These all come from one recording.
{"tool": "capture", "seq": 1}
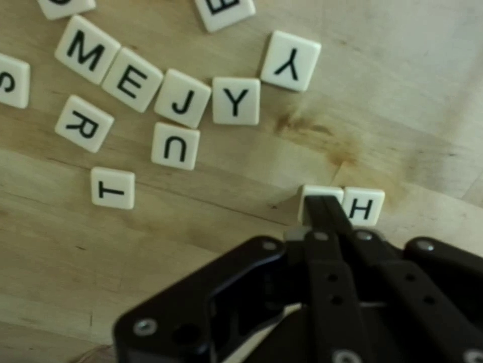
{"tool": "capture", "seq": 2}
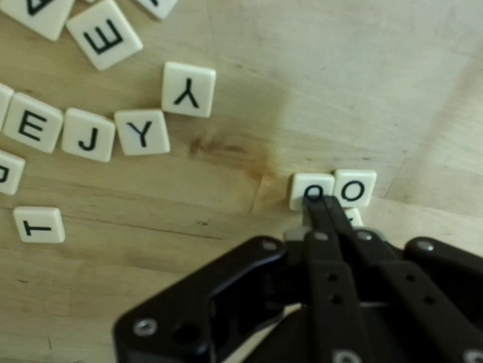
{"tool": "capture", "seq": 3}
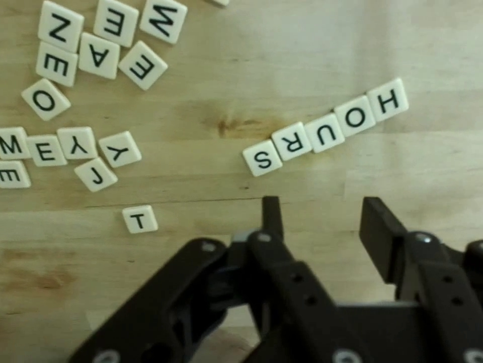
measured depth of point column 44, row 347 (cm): 31.4
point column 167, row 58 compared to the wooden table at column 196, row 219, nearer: point column 167, row 58
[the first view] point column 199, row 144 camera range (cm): 16.2
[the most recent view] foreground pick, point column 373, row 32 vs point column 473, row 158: point column 373, row 32
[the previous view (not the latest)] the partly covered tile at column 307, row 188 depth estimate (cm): 16.7
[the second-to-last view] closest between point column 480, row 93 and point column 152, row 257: point column 480, row 93
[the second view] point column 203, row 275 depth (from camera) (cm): 10.5
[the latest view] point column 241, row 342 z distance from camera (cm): 30.5
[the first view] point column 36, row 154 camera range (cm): 16.7
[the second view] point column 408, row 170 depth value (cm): 16.8
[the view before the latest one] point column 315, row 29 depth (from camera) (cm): 13.3
